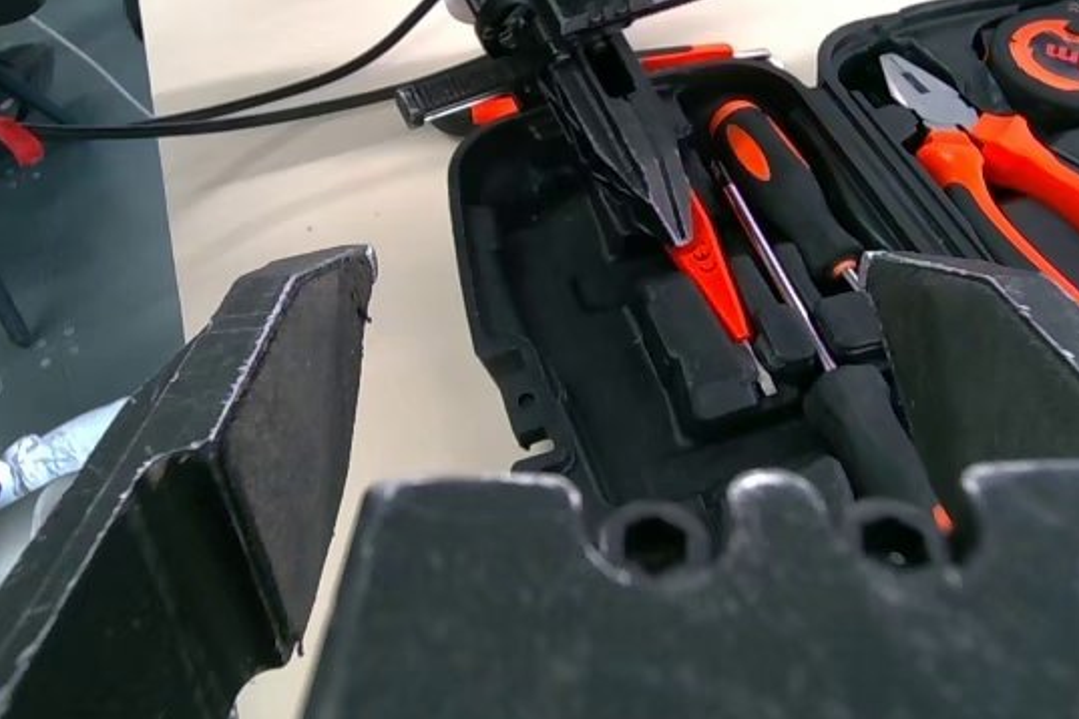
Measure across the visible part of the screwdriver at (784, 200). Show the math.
Real span ≈ 2.3 cm
Opposite edges: (763, 218), (815, 176)
Span in the image = √((815 - 763)² + (218 - 176)²) = 67 px
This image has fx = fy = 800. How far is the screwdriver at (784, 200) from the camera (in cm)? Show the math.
Depth = focal length × real span / span in the image = 800 × 2.3 / 67 = 27.5 cm
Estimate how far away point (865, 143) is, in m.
0.282
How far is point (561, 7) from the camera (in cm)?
24.2
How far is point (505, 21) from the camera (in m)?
0.257
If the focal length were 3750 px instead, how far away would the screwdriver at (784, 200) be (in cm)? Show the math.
Depth = focal length × real span / span in the image = 3750 × 2.3 / 67 = 128.7 cm
